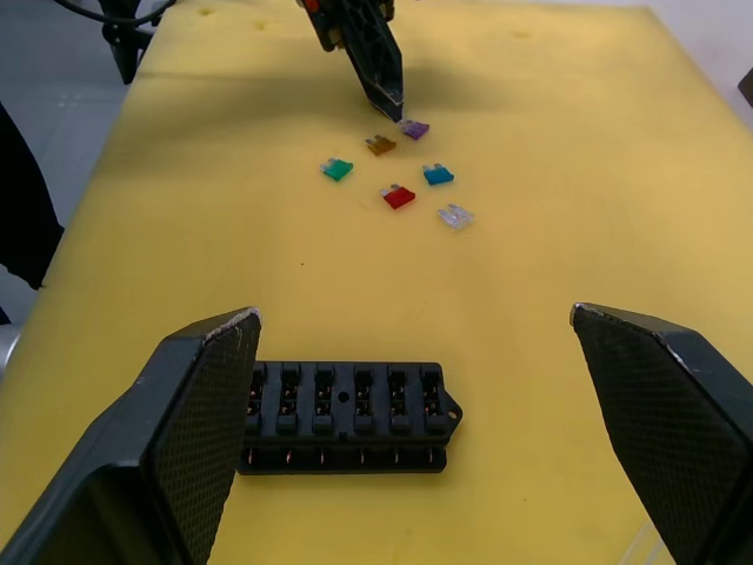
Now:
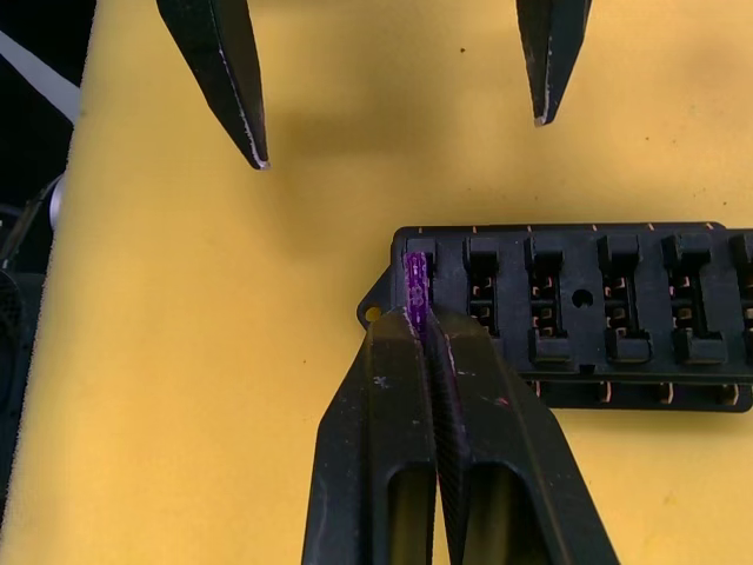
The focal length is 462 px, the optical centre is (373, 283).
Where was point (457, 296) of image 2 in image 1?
[275, 396]
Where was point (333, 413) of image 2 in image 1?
on the gripper
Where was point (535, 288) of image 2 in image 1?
[321, 393]
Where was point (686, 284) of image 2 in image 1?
[401, 390]
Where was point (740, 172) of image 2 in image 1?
[451, 335]
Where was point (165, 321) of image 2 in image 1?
hidden
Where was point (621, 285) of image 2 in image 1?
[367, 391]
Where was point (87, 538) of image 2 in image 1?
out of view
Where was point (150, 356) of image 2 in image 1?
hidden
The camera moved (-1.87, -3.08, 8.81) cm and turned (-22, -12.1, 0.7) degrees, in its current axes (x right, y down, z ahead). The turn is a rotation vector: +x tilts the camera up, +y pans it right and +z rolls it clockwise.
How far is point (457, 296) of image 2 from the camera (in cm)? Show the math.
In image 1: (275, 396)
Lens distortion: small
Without the rotation = (275, 396) rotated by (22, 12.1, -0.7) degrees = (376, 215)
Shift in x = 376 - 457 = -81 px
Pixels from centre = 376 - 373 = 3 px
Depth = (focal length * move right - pixels from centre * move ahead) / shift = (462 * (-1.87) - 3 * 8.81) / (-81) = (-863.94 - 26.43) / (-81) = -890.37 / (-81) = 11.0 cm
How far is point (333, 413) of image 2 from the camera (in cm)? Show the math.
In image 1: it moves with the camera, so can't triangulate
Depth by eye ≈ 6.5 cm
